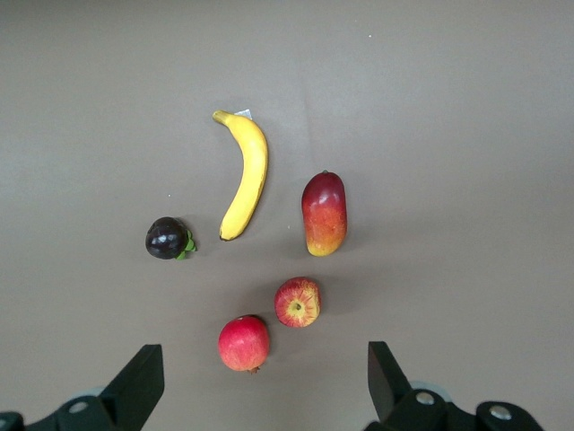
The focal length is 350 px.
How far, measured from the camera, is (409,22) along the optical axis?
485 millimetres

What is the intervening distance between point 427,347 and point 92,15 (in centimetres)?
71.9

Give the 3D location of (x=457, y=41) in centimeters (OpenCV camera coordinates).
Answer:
(23.7, -25.0, 48.6)

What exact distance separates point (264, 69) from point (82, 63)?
0.274 metres

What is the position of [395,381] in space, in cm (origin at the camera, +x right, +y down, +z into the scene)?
(3.6, 5.5, 11.7)

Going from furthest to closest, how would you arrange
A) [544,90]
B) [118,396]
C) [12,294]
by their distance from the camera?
[12,294], [544,90], [118,396]

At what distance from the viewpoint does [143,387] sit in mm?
130

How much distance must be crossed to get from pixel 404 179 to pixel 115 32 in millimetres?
479

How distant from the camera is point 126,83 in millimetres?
517

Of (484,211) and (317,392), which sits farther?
(317,392)

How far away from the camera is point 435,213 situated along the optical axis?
20.60 inches

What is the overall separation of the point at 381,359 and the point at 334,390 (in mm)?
505

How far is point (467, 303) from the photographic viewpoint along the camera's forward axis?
21.37 inches

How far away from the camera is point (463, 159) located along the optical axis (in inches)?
20.05

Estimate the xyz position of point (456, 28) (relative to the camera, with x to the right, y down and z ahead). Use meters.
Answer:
(0.233, -0.268, 0.483)

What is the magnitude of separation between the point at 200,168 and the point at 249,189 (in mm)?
94

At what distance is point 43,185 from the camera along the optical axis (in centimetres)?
54.7

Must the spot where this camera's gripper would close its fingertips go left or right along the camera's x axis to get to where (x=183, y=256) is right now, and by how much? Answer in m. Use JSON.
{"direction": "left", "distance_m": 0.154}

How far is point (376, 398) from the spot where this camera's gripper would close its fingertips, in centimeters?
5.4

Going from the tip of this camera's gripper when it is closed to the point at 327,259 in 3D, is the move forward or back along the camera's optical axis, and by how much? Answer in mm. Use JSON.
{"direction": "forward", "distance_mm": 379}

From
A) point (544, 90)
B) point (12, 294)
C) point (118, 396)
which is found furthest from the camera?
point (12, 294)

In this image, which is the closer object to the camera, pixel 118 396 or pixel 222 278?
pixel 118 396

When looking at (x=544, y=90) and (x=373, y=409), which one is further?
(x=373, y=409)

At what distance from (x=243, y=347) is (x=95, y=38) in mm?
504

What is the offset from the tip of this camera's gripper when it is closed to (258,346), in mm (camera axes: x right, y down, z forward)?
(-35, 124, 347)

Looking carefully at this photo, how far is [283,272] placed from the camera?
0.551 m

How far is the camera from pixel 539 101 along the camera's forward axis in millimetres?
492
